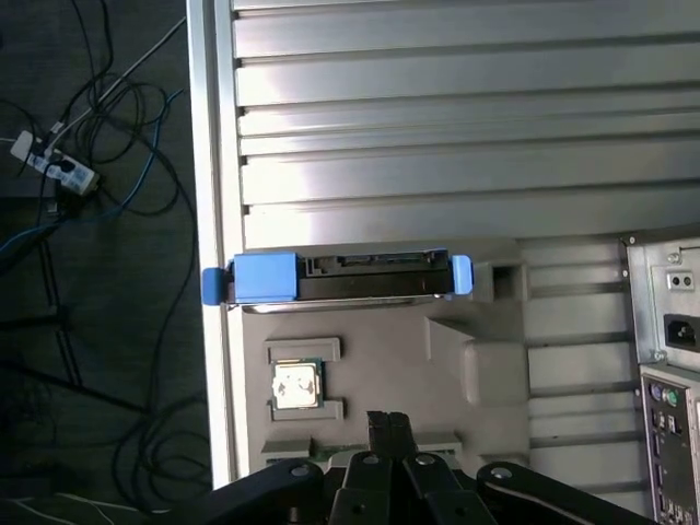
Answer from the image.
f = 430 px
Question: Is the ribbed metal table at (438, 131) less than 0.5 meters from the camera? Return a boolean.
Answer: True

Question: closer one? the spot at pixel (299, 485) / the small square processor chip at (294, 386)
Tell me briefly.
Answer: The spot at pixel (299, 485).

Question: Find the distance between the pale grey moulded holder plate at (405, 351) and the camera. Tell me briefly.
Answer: Close to 0.335 meters.

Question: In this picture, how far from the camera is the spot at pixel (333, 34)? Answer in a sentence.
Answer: Its depth is about 0.347 meters.

